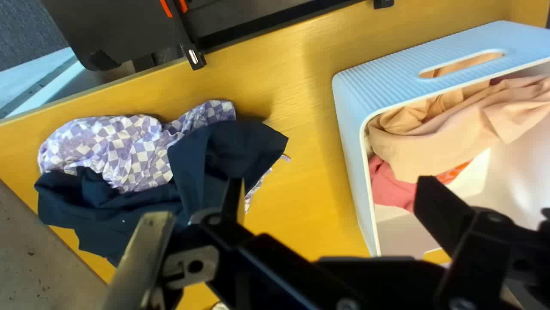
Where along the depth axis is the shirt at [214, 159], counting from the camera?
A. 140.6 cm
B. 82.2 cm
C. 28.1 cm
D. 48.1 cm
D
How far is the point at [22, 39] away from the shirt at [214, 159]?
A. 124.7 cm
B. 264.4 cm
A
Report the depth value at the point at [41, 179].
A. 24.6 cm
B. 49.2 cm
B
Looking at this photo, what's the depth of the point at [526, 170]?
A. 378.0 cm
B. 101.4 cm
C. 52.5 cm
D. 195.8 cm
C
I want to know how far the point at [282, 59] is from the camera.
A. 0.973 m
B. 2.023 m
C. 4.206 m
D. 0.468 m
D
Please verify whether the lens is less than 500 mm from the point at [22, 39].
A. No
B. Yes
A
